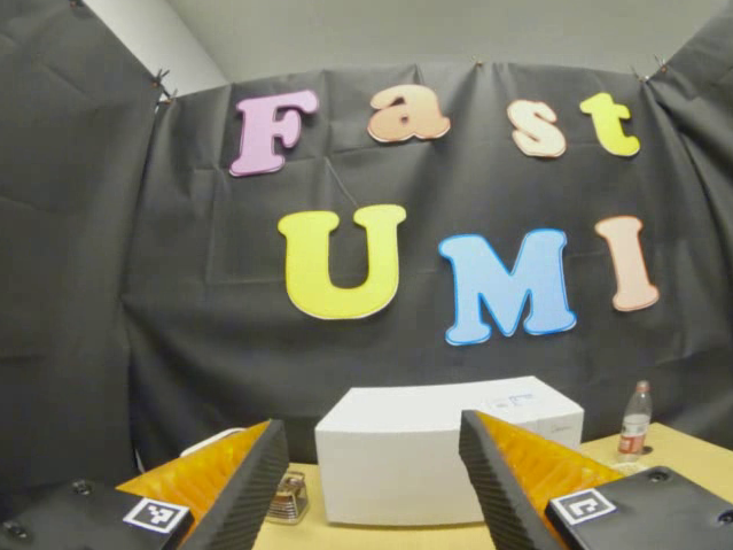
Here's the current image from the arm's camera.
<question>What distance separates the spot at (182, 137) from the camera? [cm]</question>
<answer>Somewhere near 111.2 cm.</answer>
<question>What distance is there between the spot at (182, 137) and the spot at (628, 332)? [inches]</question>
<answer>I'd say 63.7 in.</answer>
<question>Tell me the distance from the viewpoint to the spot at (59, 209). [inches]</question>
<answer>Approximately 27.7 in.</answer>
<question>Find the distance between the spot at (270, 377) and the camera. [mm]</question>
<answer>Looks like 919 mm.</answer>
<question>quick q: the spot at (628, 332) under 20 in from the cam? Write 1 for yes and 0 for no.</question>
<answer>0</answer>
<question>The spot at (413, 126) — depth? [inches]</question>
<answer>I'd say 41.0 in.</answer>
